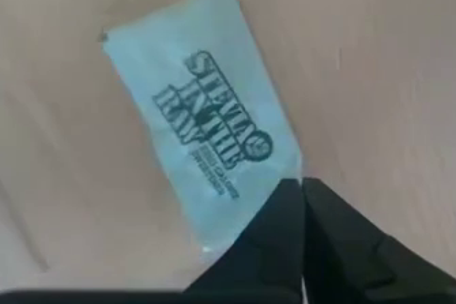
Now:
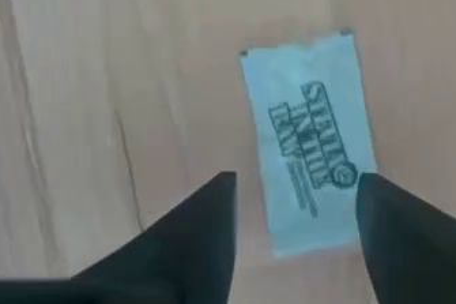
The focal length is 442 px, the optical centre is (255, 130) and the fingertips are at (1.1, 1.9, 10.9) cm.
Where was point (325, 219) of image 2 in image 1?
[248, 197]
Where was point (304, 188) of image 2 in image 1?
[216, 173]
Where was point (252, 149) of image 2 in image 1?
[147, 146]
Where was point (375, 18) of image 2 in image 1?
out of view
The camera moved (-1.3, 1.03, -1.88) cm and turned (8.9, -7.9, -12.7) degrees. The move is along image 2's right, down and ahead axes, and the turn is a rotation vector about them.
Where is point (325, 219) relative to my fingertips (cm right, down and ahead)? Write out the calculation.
Same point in image 1: (248, 197)
Lens distortion: small
Without the rotation = (248, 197) rotated by (-8.9, 7.9, 12.7) degrees = (287, 273)
Disparity in y = 273 - 219 = 54 px
Pixels from centre = 273 - 130 = 143 px
Depth = (focal length * move down - pixels from centre * move ahead) / disparity = (442 * 1.03 - 143 * (-1.88)) / 54 = (455.26 - (-268.84)) / 54 = 724.1 / 54 = 13.4 cm
Right of the camera = (x - centre x) * depth / focal length = (325 - 255) * 13.4 / 442 = 2.1 cm
Down from the camera = (y - centre y) * depth / focal length = (219 - 130) * 13.4 / 442 = 2.7 cm
From the fingertips = (right, down, depth) - fingertips = (2.1, 2.7, 13.4) - (1.1, 1.9, 10.9) = (1.0, 0.8, 2.5) cm
Between the fingers? no
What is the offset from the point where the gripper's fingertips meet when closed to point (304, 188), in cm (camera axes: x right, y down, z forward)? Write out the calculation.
Same point in image 1: (216, 173)
Lens distortion: small
Without the rotation = (216, 173) rotated by (-8.9, 7.9, 12.7) degrees = (260, 240)
Disparity in y = 240 - 188 = 52 px
Pixels from centre = 240 - 130 = 110 px
Depth = (focal length * move down - pixels from centre * move ahead) / disparity = (442 * 1.03 - 110 * (-1.88)) / 52 = (455.26 - (-206.8)) / 52 = 662.06 / 52 = 12.7 cm
Right of the camera = (x - centre x) * depth / focal length = (304 - 255) * 12.7 / 442 = 1.4 cm
Down from the camera = (y - centre y) * depth / focal length = (188 - 130) * 12.7 / 442 = 1.7 cm
From the fingertips = (right, down, depth) - fingertips = (1.4, 1.7, 12.7) - (1.1, 1.9, 10.9) = (0.3, -0.2, 1.8) cm
Between the fingers? no
